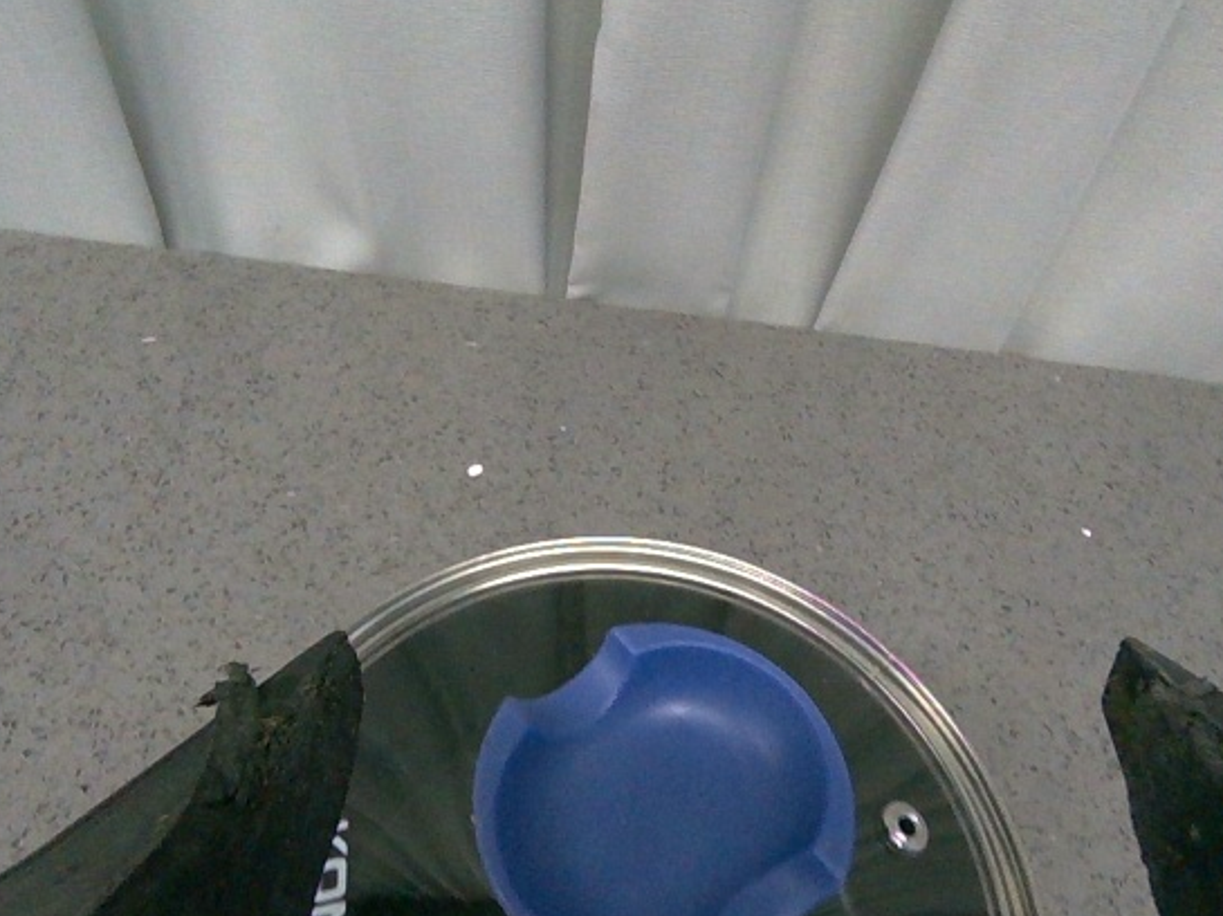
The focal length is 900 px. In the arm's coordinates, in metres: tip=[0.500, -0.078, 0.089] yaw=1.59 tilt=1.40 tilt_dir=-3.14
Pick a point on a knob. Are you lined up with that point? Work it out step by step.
Knob: pixel (667, 807)
Spot straight below the gripper: (670, 888)
Error right in the picture: about -0.001 m
Error up in the picture: about 0.013 m
Picture right, in the arm's axes = (cos(yaw), sin(yaw)) = (cos(1.59), sin(1.59)) = (-0.019, 1.000)
Picture up, in the arm's axes = (-sin(yaw), cos(yaw)) = (-1.000, -0.019)
Move = error right * picture right + error up * picture up = -0.001 * (-0.019, 1.000) + 0.013 * (-1.000, -0.019) = (-0.013, -0.001) m
New position = tip + move = (0.500, -0.078) + (-0.013, -0.001) = (0.487, -0.079) m
Length of the move = sqrt((-0.013)^2 + (-0.001)^2) = 0.013 m
Lined up (within 0.02 m)? 0.013 < 0.02, so yes
